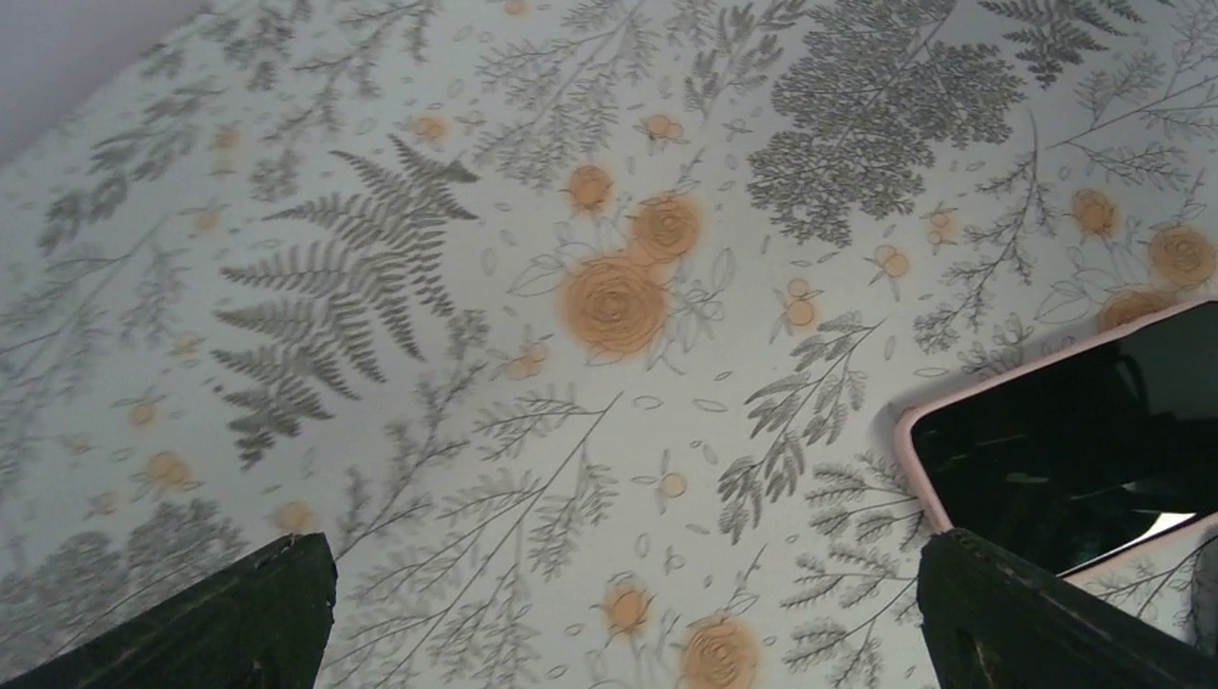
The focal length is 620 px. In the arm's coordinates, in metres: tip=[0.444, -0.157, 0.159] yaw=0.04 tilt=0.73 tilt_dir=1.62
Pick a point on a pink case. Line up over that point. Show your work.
Pink case: pixel (919, 481)
Where the gripper would land: (630, 545)
Gap right in the picture: about 0.110 m
Gap up in the picture: about 0.022 m
Picture right, in the arm's axes = (cos(yaw), sin(yaw)) = (cos(0.04), sin(0.04)) = (0.999, 0.040)
Picture up, in the arm's axes = (-sin(yaw), cos(yaw)) = (-0.040, 0.999)
Move = gap right * picture right + gap up * picture up = 0.110 * (0.999, 0.040) + 0.022 * (-0.040, 0.999) = (0.109, 0.026) m
New position = tip + move = (0.444, -0.157) + (0.109, 0.026) = (0.553, -0.131) m
Length of the move = sqrt(0.109^2 + 0.026^2) = 0.112 m
Lined up to begin with (within 0.02 m)? 0.112 >= 0.02, so no
